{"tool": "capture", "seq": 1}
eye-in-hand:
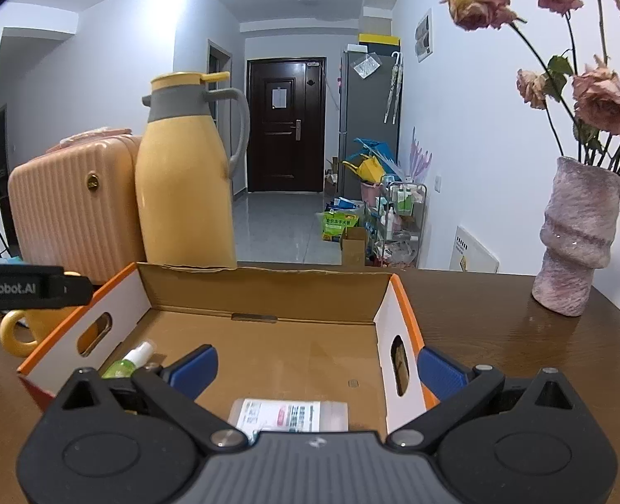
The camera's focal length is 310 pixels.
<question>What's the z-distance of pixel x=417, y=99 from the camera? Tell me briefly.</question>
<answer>Depth: 2.03m.</answer>
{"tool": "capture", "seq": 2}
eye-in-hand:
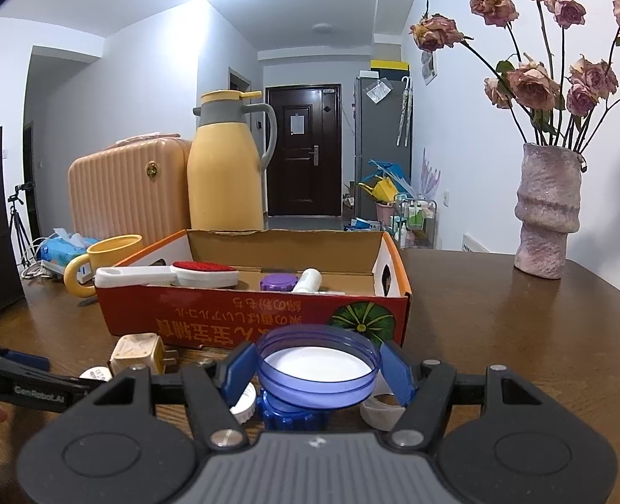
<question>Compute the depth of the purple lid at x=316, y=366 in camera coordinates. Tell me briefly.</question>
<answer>Roughly 0.14m from the viewpoint.</answer>
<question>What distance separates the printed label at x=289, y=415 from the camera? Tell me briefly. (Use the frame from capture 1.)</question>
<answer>Somewhere near 0.19m.</answer>
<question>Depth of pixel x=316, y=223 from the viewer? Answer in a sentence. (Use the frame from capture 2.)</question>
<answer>I'd say 4.40m.</answer>
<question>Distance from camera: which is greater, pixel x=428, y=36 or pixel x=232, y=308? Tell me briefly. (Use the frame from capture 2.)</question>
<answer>Looks like pixel x=428, y=36.</answer>
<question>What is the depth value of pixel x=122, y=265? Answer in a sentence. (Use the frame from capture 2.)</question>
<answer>The depth is 0.33m.</answer>
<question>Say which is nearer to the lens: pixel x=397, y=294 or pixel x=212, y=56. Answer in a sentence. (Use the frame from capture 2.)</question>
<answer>Pixel x=397, y=294 is closest.</answer>
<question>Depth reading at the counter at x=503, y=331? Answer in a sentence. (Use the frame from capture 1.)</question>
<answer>The depth is 0.34m.</answer>
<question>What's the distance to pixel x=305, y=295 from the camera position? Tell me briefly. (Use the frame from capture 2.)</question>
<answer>Looks like 0.24m.</answer>
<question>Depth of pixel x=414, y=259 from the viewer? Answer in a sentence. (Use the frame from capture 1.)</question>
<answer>It's about 2.04m away.</answer>
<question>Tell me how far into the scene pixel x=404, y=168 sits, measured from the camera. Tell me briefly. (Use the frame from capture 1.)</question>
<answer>2.47m from the camera.</answer>
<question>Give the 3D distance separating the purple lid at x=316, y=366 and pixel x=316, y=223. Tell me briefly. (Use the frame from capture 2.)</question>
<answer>Around 4.29m.</answer>
